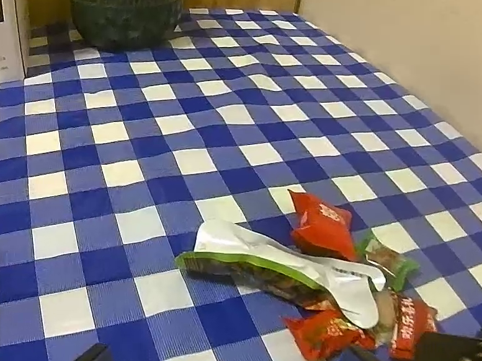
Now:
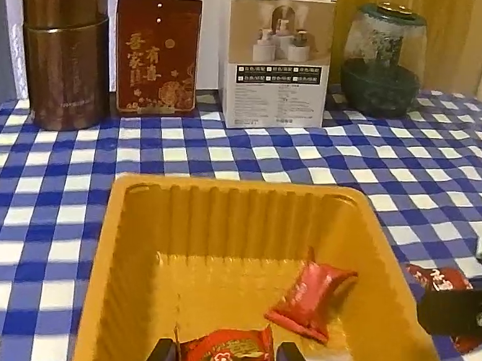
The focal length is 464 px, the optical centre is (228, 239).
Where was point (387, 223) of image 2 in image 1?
[35, 222]
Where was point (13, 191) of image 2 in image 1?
out of view
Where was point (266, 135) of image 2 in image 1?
out of view
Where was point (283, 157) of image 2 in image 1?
out of view
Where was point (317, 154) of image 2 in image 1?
out of view
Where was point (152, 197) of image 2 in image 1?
out of view
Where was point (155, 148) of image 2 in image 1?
out of view
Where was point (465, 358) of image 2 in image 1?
out of view
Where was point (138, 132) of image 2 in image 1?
out of view
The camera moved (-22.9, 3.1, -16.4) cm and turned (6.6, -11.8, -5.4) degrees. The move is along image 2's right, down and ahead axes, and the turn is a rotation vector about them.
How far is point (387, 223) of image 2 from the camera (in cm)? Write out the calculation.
Match in image 1: (35, 222)
Lens distortion: too large to triangulate
Depth by eye ~ 46.5 cm
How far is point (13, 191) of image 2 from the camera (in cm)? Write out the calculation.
Match in image 1: out of view, so can't triangulate
Depth by eye ~ 45.9 cm
